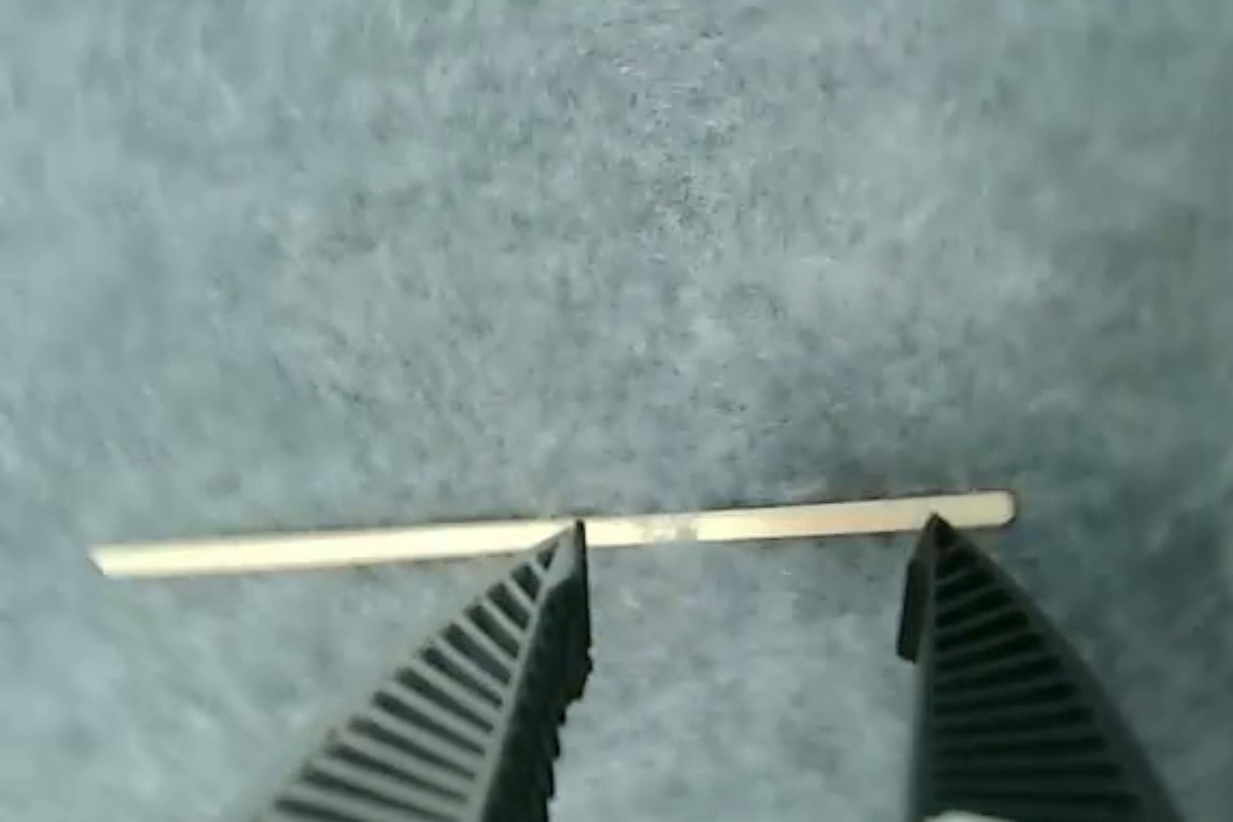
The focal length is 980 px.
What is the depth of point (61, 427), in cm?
20.4
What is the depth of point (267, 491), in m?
0.194
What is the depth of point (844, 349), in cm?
16.7
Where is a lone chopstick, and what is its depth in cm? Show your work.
Position in the image: (326, 545)
Edge pixels: (93, 563), (1015, 507)
Apparent span = sqrt((1015 - 93)^2 + (563 - 507)^2) = 924 px
True span: about 17.5 cm
Distance from the camera = focal length * true span / apparent span = 980 * 17.5 / 924 = 18.6 cm
